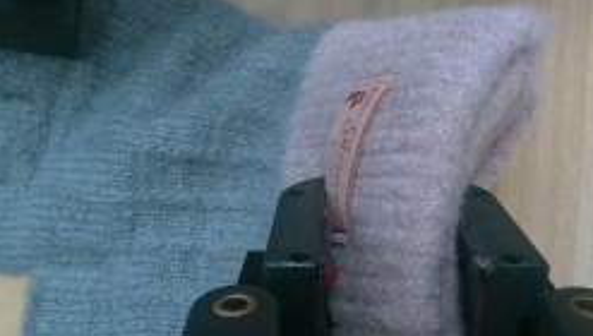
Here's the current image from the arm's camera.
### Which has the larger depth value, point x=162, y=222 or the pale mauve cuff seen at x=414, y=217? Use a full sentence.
When point x=162, y=222 and the pale mauve cuff seen at x=414, y=217 are compared by camera distance, the farther is point x=162, y=222.

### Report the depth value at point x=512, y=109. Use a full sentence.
Relative to the camera, point x=512, y=109 sits at a depth of 11.0 centimeters.

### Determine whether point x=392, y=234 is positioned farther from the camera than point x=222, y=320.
yes

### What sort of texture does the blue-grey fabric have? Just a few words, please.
Soft, ribbed knit

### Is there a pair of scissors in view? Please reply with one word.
No

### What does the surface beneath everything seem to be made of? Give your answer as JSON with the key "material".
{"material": "wood"}

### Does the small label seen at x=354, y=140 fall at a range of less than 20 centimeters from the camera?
yes

